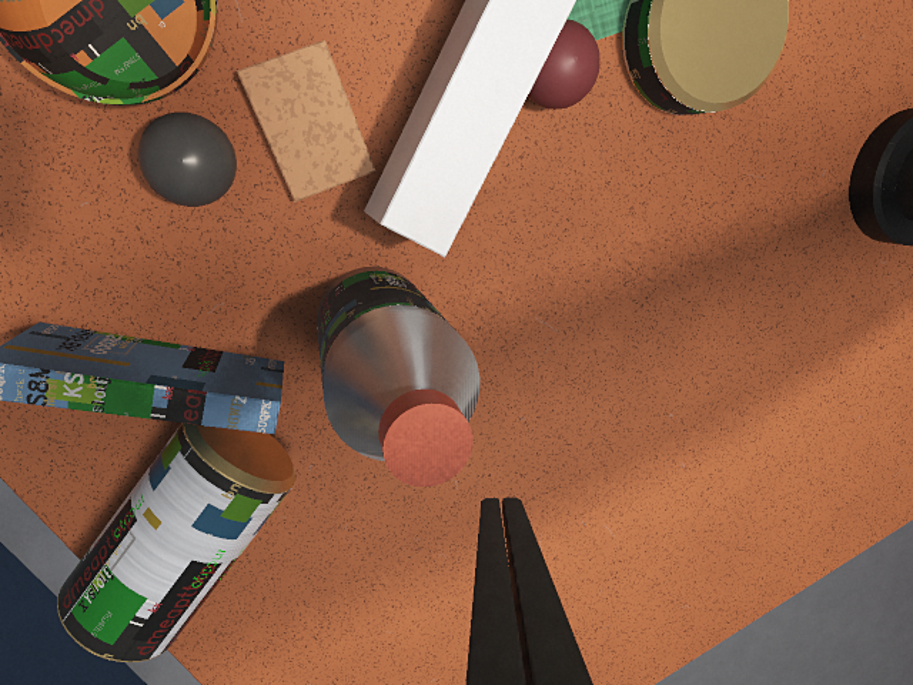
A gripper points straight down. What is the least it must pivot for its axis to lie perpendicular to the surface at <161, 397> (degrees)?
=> 0
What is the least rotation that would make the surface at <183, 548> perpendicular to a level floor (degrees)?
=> 89
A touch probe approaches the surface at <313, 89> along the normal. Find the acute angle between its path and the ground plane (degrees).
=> 90
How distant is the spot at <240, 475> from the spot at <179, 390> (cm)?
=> 5.1
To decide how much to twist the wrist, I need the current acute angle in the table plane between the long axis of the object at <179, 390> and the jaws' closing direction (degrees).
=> 16
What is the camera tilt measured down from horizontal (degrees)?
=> 68
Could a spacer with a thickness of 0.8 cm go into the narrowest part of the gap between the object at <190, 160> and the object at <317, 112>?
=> yes
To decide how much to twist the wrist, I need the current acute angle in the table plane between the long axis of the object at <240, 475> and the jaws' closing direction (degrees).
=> 50
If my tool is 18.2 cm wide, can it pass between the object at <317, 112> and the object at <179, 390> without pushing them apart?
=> no
